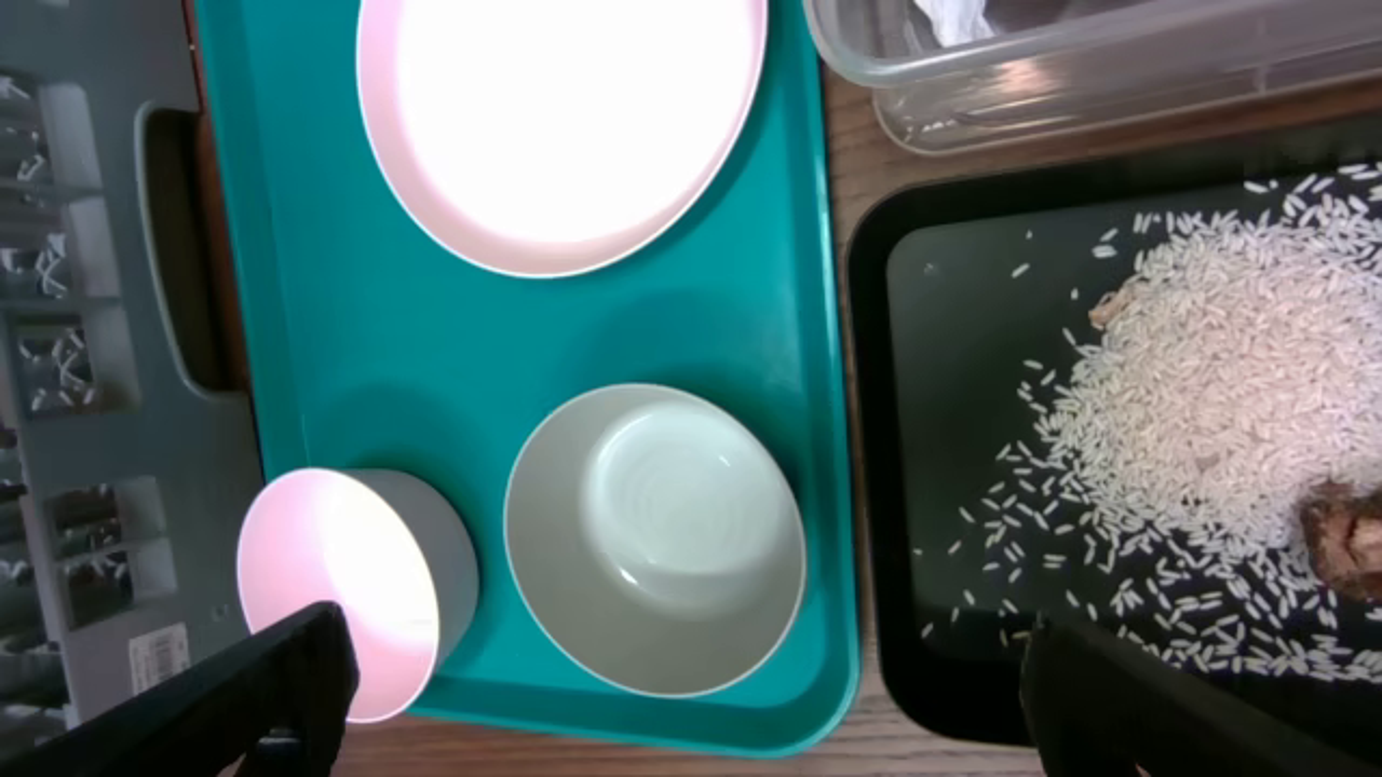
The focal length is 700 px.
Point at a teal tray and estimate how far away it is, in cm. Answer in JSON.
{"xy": [419, 355], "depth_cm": 34.5}
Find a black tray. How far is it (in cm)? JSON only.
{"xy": [942, 309], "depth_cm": 26.0}
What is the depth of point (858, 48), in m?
0.17
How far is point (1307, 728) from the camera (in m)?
0.23
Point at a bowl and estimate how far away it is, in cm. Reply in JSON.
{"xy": [655, 542], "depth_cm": 30.7}
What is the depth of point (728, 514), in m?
0.29
